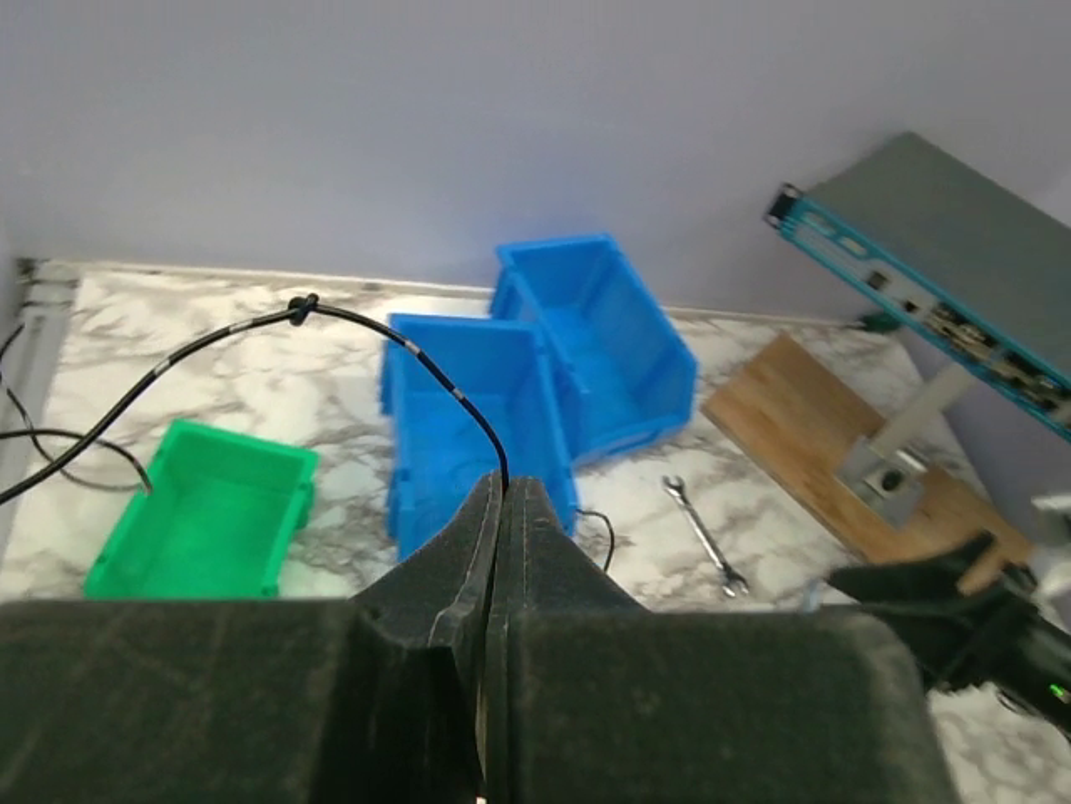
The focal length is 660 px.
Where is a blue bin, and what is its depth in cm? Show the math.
Position in the image: (623, 360)
Endpoints: (539, 241), (652, 441)
Size in pixels = √((652 - 539)² + (441 - 241)²) = 230 px
True size ≈ 25.3 cm
Depth = focal length × true size / size in pixels = 660 × 25.3 / 230 = 72.6 cm
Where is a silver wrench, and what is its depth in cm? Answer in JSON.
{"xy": [733, 585], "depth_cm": 68.5}
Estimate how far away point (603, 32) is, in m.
0.591
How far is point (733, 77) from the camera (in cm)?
65.2
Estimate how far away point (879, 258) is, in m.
0.565
